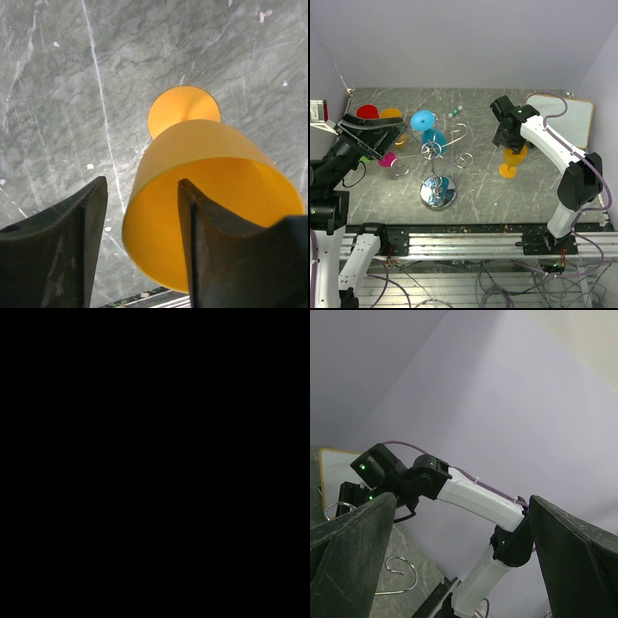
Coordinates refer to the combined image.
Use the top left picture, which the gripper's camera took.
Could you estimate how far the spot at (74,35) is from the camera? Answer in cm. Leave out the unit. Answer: 22.9
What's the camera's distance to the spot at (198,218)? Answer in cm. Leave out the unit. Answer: 9.2
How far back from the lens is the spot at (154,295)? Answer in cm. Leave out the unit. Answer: 40.0
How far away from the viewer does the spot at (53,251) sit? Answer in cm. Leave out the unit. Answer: 6.9
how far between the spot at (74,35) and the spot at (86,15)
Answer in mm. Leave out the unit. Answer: 21
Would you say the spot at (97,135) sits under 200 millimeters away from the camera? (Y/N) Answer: N
